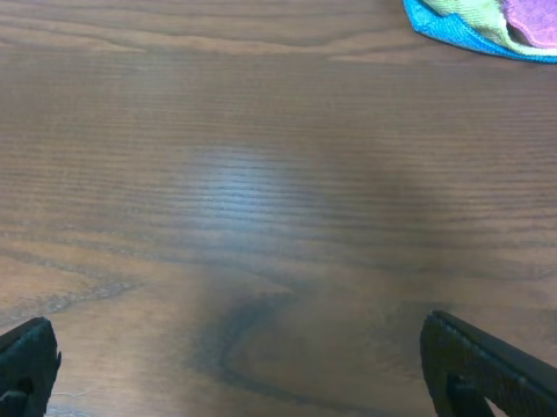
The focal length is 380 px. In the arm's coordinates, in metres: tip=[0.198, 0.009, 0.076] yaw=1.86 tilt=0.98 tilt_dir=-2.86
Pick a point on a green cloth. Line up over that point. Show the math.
Green cloth: at (484, 21)
Spot straight below the gripper: (229, 385)
Offset right in the image: about 0.178 m
Offset up in the image: about 0.230 m
Image right, in the arm's axes = (cos(yaw), sin(yaw)) = (cos(1.86), sin(1.86)) = (-0.285, 0.958)
Image up, in the arm's axes = (-sin(yaw), cos(yaw)) = (-0.958, -0.285)
Move = offset right * image right + offset up * image up = 0.178 * (-0.285, 0.958) + 0.230 * (-0.958, -0.285) = (-0.271, 0.105) m
New position = tip + move = (0.198, 0.009) + (-0.271, 0.105) = (-0.073, 0.114) m
Length of the move = sqrt((-0.271)^2 + 0.105^2) = 0.291 m
Lined up to begin with (within 0.02 m)? 0.291 >= 0.02, so no
